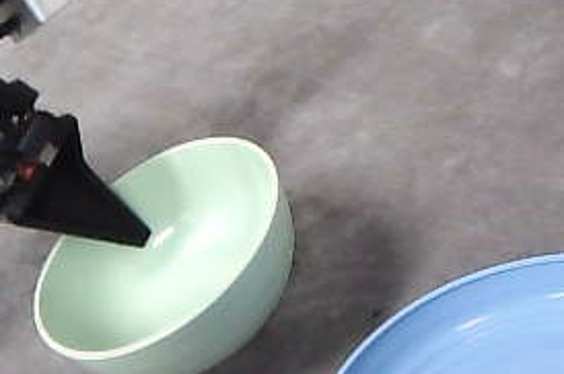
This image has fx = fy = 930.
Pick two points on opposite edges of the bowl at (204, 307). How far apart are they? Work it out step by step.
Physical size ~ 12.8 cm
Edge pixels: (82, 364), (273, 166)
Size in pixels = sqrt((273 - 82)**2 + (364 - 166)**2) = 275 px
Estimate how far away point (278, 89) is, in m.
0.578
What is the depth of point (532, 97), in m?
0.475
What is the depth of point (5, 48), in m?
0.790
